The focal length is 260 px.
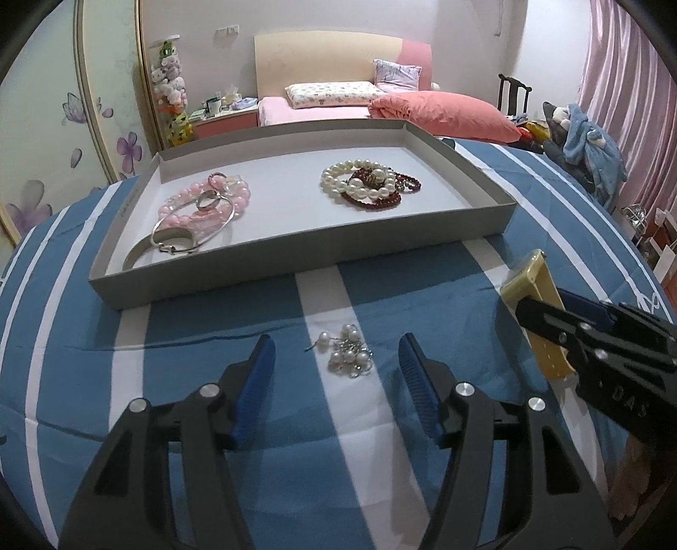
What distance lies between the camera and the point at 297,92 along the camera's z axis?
1.394 metres

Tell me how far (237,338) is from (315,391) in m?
0.052

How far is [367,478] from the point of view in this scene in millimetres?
89

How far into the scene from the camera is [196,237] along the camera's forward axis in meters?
0.172

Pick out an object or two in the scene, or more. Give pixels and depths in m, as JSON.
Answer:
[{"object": "bedspread", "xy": [423, 296], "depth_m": 0.154}, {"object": "tray", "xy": [300, 252], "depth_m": 0.148}]

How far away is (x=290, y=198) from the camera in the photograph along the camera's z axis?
215 mm

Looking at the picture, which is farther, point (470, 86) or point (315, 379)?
point (470, 86)

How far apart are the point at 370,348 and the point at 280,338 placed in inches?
1.87

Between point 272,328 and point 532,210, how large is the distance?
0.301m

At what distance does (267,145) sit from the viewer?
27.1 cm

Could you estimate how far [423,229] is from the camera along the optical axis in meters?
0.162

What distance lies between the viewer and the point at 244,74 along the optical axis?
1426mm

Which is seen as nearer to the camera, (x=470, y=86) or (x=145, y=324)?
(x=145, y=324)

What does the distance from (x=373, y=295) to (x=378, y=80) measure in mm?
2163

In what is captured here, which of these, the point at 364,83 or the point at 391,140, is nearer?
the point at 391,140

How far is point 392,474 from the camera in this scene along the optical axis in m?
0.090

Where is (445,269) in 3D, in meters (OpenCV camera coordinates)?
(0.074, -0.005, 0.169)

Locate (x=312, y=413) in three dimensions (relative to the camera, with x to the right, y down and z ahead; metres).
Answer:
(-0.012, 0.064, 0.109)
